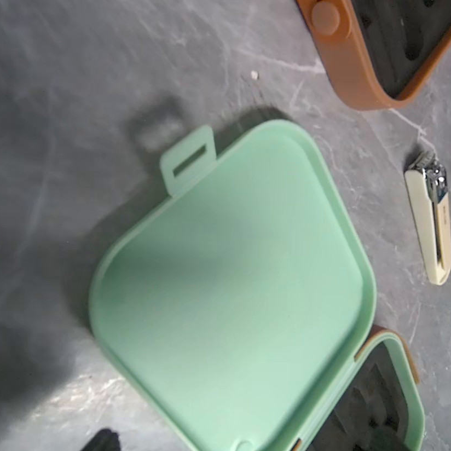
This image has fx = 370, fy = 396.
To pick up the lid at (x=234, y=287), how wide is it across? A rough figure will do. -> 11cm
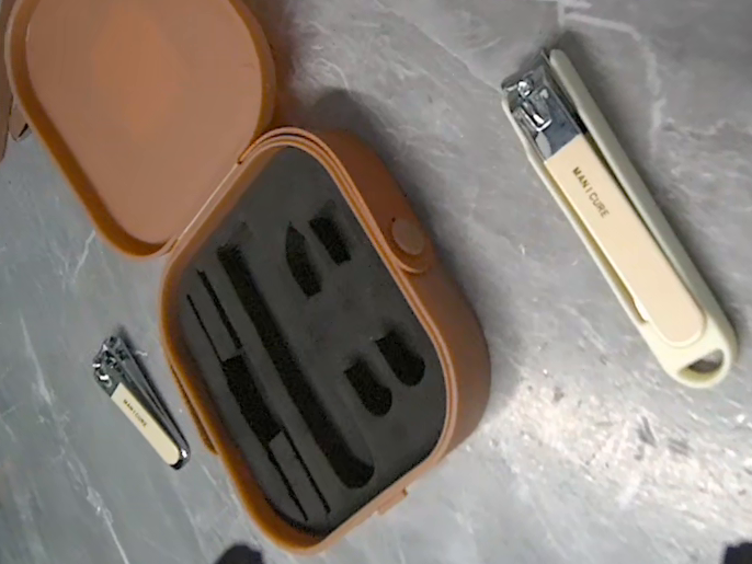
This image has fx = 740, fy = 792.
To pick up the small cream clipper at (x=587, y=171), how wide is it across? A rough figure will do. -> 2cm
